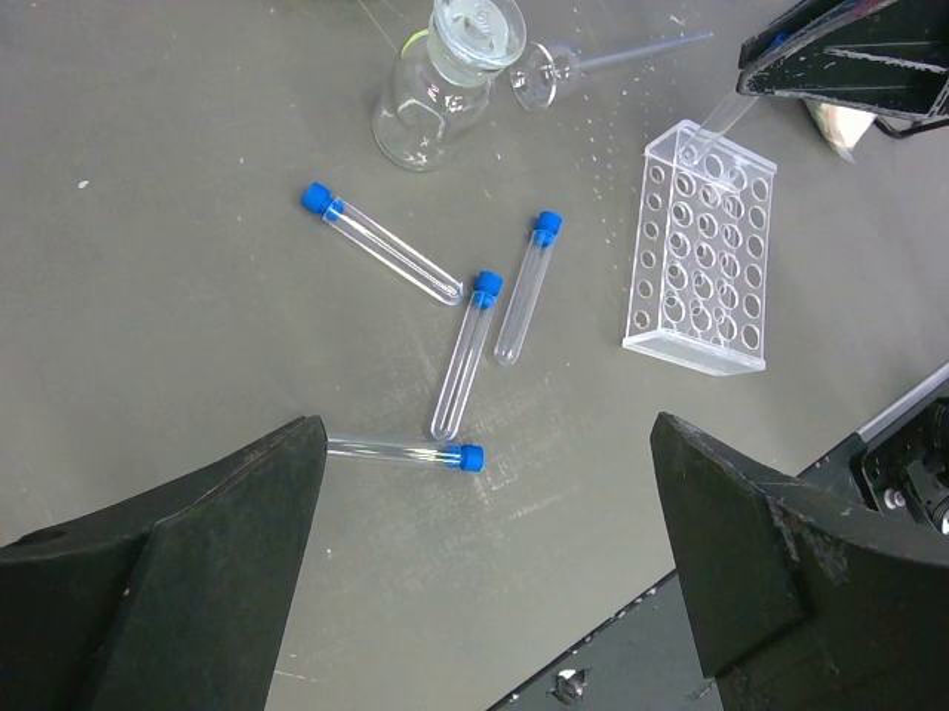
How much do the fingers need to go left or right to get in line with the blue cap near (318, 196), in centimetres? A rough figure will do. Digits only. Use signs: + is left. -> +8
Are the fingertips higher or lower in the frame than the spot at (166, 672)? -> higher
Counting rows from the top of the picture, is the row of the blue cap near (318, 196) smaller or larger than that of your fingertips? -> smaller
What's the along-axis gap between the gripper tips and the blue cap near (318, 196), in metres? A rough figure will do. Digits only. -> 0.14
